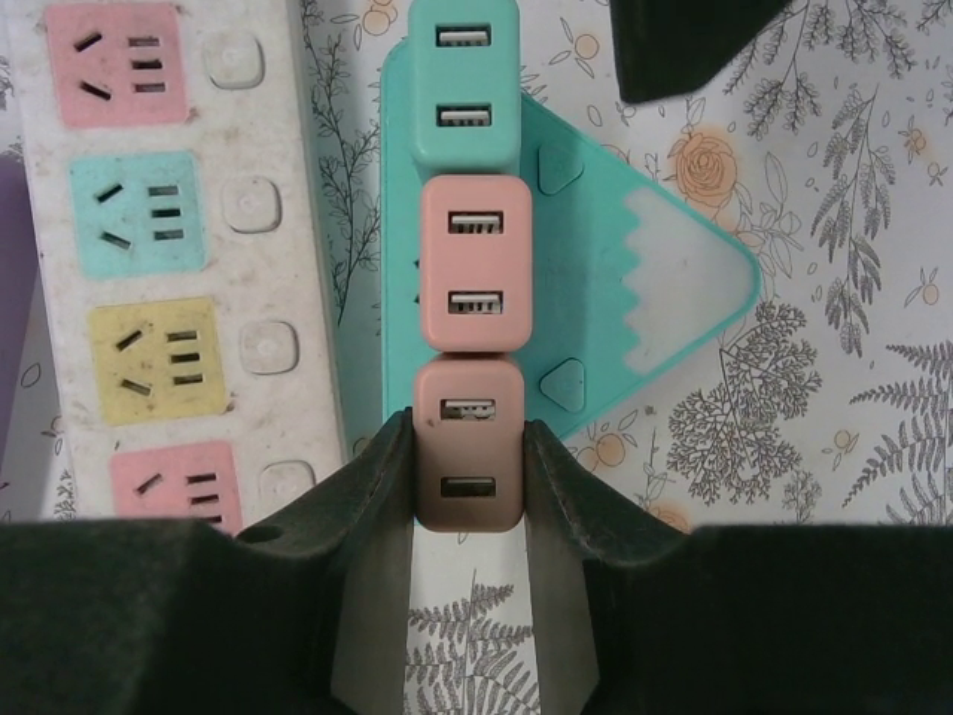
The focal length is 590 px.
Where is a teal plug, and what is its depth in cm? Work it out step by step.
Pixel: (465, 40)
Opposite edges: (411, 87), (520, 87)
Size in pixels = 520 - 411 = 109 px
Real size ≈ 2.4 cm
Distance = focal length * real size / size in pixels = 590 * 2.4 / 109 = 13.0 cm
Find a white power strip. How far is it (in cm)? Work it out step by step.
Pixel: (167, 110)
Opposite edges: (42, 275), (318, 243)
Size in pixels = sqrt((318 - 42)^2 + (275 - 243)^2) = 278 px
Real size ≈ 7.6 cm
Distance = focal length * real size / size in pixels = 590 * 7.6 / 278 = 16.1 cm
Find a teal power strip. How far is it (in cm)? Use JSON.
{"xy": [641, 282], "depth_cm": 17.6}
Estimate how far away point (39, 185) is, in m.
0.161
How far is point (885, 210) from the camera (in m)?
0.243
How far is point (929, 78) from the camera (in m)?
0.244
